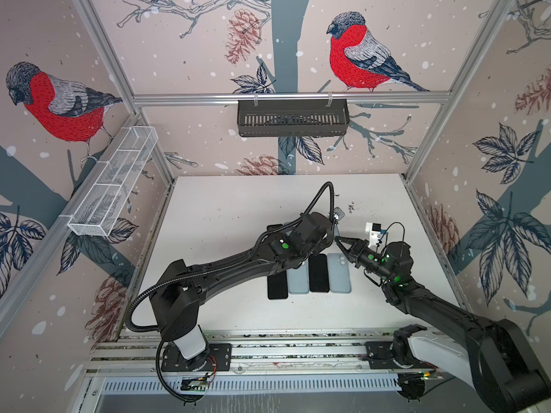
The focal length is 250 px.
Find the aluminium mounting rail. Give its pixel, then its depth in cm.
(302, 348), 77.3 cm
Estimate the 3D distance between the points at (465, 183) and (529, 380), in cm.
65.2
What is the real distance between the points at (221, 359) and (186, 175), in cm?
85.6
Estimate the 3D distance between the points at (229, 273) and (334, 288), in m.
0.53
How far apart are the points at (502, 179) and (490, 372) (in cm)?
57.0
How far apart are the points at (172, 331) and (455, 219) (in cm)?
102.0
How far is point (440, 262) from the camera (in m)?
0.97
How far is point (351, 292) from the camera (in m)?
0.87
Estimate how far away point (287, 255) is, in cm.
55.0
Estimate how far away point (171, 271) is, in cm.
45.5
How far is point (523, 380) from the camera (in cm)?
40.7
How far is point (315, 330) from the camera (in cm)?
81.0
